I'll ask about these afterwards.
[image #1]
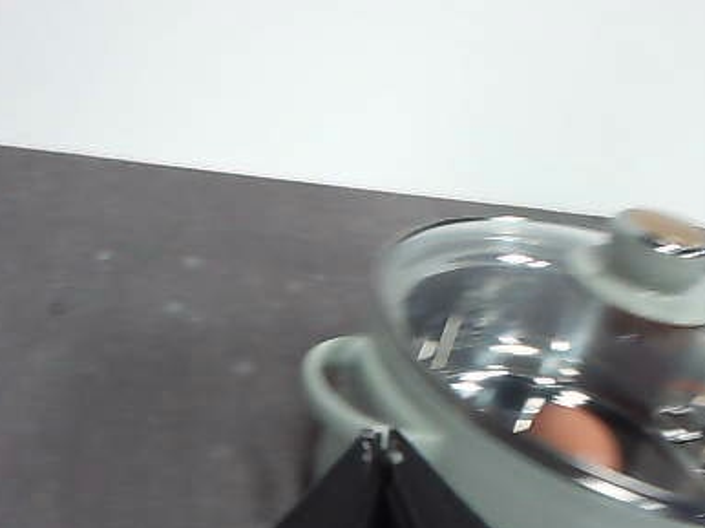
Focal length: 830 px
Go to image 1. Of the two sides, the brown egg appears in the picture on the right.
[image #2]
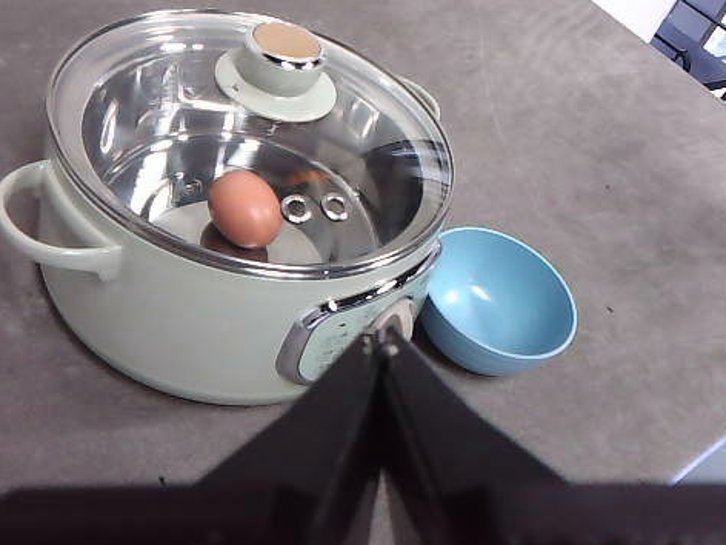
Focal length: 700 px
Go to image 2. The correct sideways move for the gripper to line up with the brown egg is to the left.
